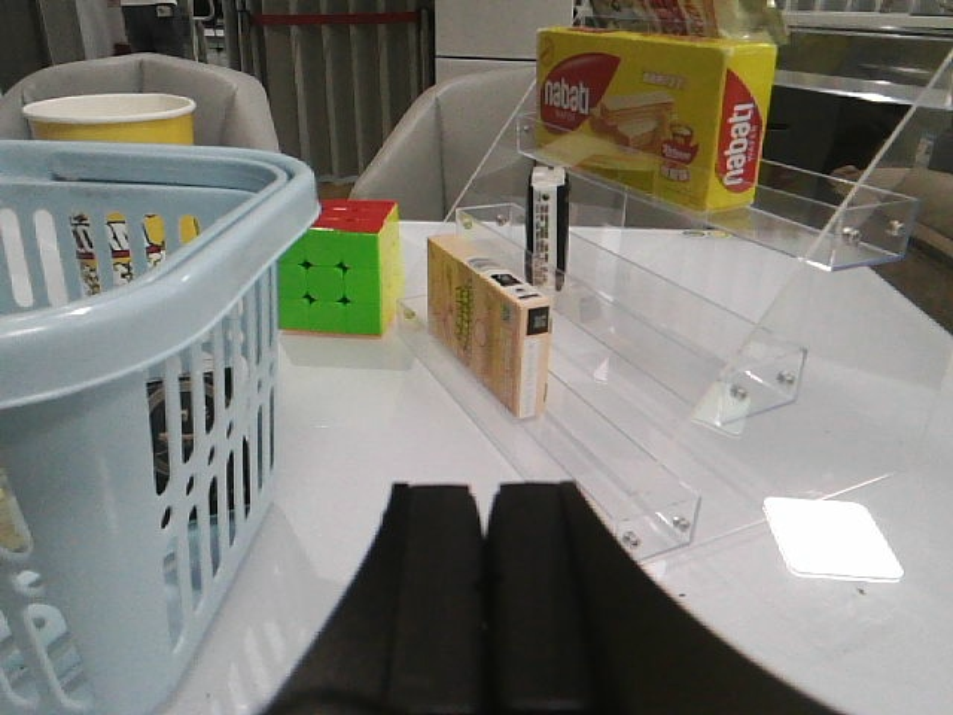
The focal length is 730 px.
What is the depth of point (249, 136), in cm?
100.8
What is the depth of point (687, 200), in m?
0.449
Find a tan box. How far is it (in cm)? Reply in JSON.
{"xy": [489, 319], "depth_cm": 51.2}
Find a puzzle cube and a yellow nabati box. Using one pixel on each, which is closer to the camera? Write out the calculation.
Puzzle cube: at (338, 270), depth ~ 58.5 cm
Yellow nabati box: at (654, 105), depth ~ 45.5 cm
Depths: 45.5 < 58.5
Closer: yellow nabati box
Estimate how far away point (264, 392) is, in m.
0.360
